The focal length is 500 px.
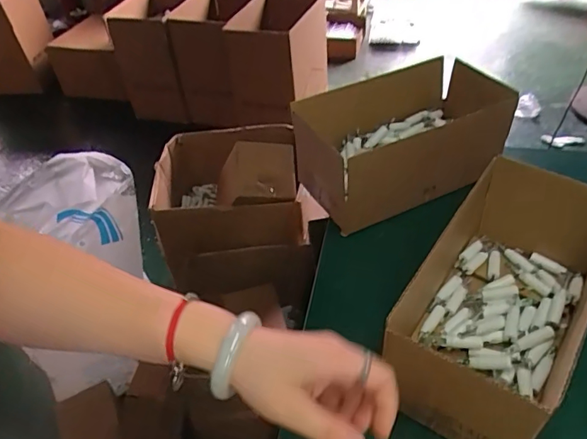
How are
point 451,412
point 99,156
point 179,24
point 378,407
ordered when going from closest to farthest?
point 378,407 → point 451,412 → point 99,156 → point 179,24

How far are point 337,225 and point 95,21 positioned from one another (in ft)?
7.099

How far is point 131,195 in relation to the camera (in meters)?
1.289

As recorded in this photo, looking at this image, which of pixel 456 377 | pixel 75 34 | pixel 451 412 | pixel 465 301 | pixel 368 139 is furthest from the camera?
pixel 75 34

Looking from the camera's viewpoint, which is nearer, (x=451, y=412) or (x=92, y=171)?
(x=451, y=412)

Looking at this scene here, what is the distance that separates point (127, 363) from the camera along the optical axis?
1.414 metres

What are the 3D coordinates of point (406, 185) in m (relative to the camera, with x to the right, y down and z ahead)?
(0.156, -0.047, 0.689)

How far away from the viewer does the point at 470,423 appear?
16.65 inches

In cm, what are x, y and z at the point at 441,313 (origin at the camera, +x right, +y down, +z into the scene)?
(16.7, 10.6, 56.3)

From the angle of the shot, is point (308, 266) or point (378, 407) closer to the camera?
point (378, 407)

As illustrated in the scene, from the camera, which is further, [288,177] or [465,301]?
[288,177]

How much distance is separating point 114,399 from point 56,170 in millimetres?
667

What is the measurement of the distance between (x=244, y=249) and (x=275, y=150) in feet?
0.898

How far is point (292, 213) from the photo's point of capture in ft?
3.921

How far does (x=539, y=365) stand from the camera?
0.510m

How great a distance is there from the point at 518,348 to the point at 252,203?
77.0 cm

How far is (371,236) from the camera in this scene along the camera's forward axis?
690mm

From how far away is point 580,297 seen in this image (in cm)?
55.3

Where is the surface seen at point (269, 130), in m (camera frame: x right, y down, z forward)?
(-0.070, -0.259, 1.446)

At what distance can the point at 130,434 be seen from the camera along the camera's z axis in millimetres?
1179

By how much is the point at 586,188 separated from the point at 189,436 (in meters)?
1.042

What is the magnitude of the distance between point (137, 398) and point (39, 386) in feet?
1.261

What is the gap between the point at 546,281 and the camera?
58.1cm
